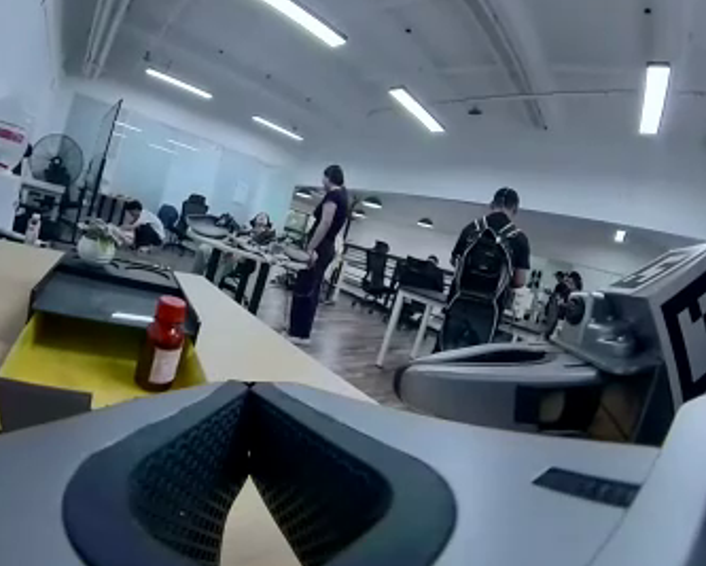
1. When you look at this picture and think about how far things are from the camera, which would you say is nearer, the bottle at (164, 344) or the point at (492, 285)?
bottle at (164, 344)
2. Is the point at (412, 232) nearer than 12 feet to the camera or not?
No.
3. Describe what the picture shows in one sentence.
A gripper's fingers are in the foreground by a table with a red-capped bottle in a yellow and black tray, while people stand and sit around desks in a bright open office behind.
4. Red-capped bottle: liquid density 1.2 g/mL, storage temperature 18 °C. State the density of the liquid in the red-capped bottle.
1.2 g/mL
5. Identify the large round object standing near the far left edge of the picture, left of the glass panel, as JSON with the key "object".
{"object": "fan"}
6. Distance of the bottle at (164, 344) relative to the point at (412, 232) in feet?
18.9
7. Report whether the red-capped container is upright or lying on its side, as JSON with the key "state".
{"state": "upright"}
